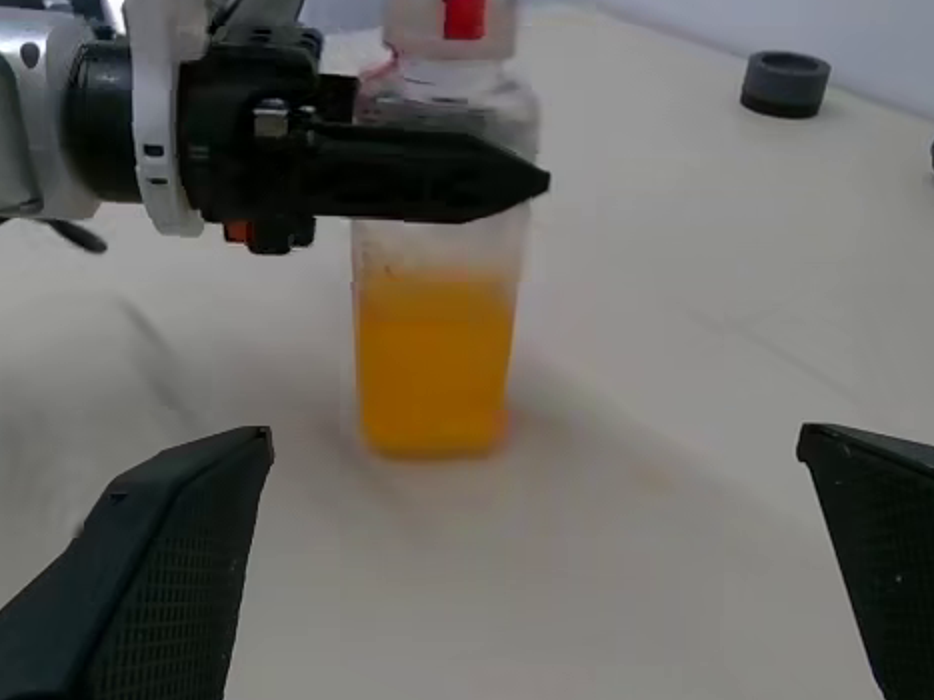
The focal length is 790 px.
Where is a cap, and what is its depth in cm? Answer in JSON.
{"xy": [449, 17], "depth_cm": 21.8}
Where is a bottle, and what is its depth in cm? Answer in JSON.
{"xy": [435, 287], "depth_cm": 25.6}
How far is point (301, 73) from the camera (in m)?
0.229
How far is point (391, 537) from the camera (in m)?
0.271
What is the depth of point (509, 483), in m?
0.292
